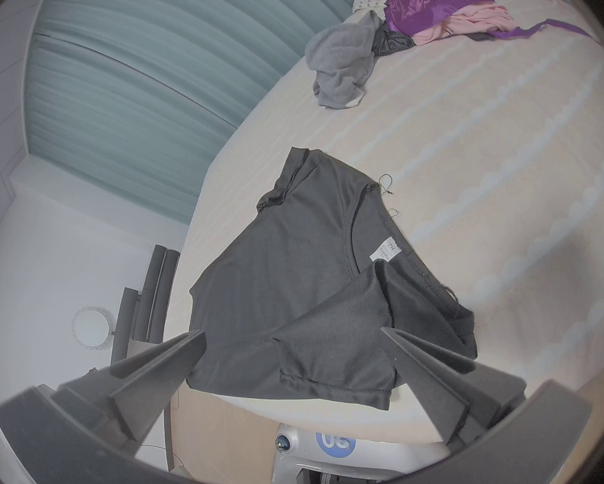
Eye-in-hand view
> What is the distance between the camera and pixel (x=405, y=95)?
9.1 inches
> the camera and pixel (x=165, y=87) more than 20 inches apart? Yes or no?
yes
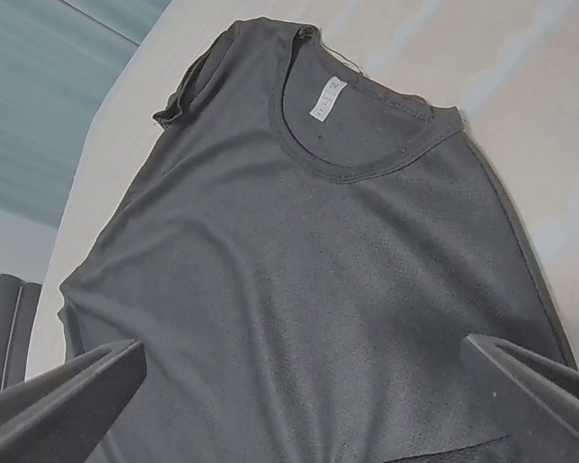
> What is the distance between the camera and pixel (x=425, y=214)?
6.1 inches
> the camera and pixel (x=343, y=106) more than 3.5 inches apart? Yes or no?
yes
